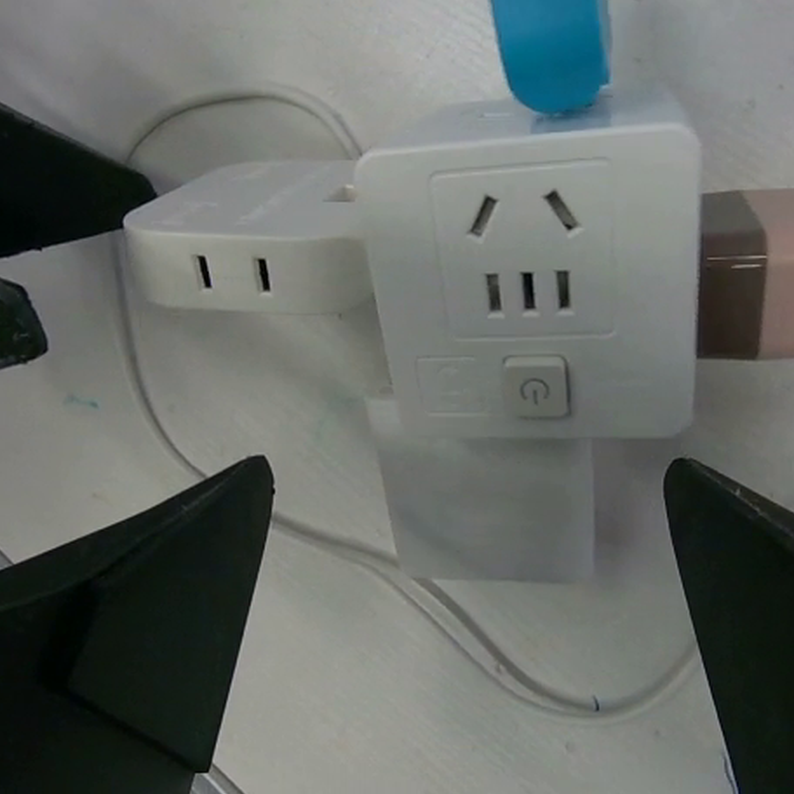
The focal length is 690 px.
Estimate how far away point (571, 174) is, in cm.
9.9
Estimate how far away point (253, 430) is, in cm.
23.7
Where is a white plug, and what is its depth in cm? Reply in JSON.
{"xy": [256, 235], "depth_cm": 13.0}
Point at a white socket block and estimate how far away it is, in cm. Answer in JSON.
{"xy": [526, 234], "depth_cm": 10.5}
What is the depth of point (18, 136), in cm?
18.2
